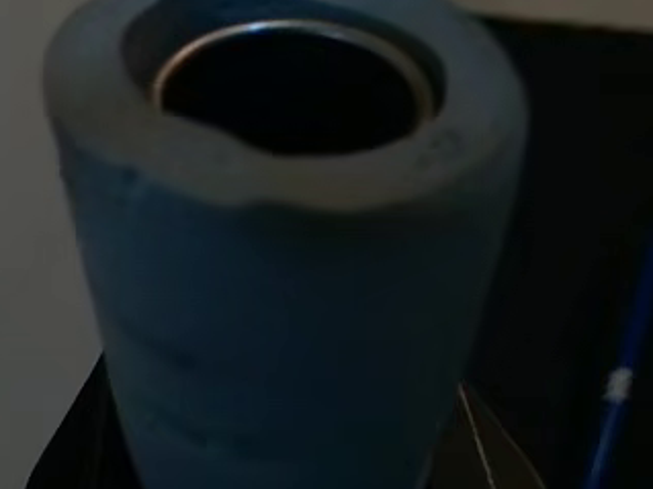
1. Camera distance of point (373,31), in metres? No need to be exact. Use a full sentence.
From the lens, point (373,31) is about 0.07 metres away.
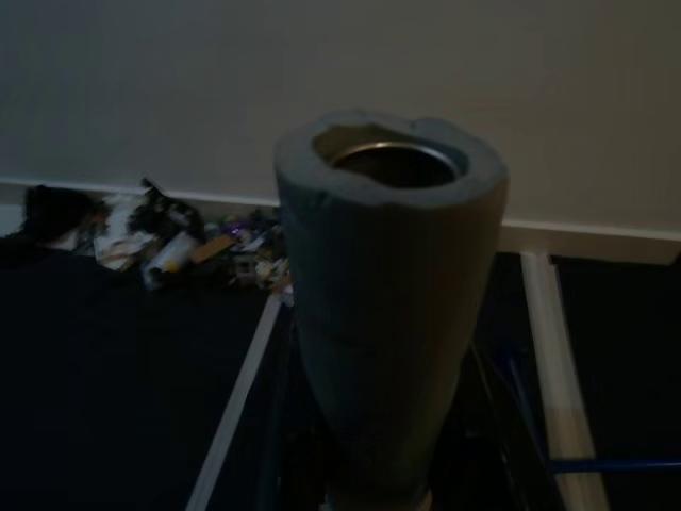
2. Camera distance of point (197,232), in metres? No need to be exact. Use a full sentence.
From the lens, point (197,232) is about 0.94 metres away.
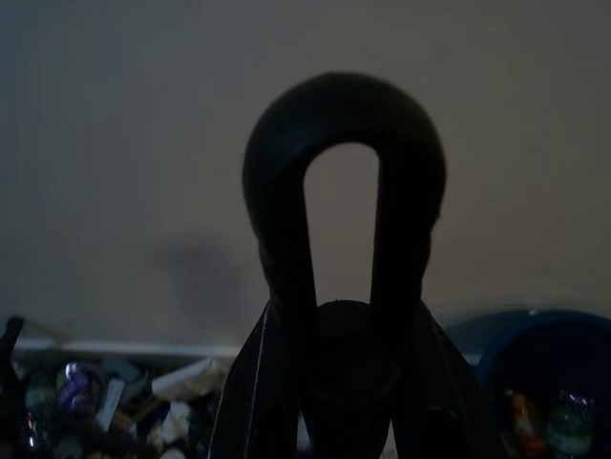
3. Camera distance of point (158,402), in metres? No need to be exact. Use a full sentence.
From the lens, point (158,402) is about 0.63 metres away.
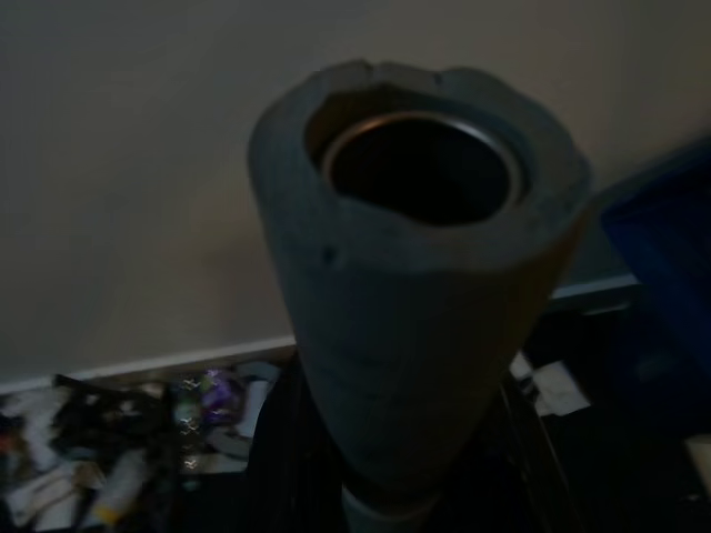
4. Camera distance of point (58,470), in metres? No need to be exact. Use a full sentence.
From the lens, point (58,470) is about 0.70 metres away.
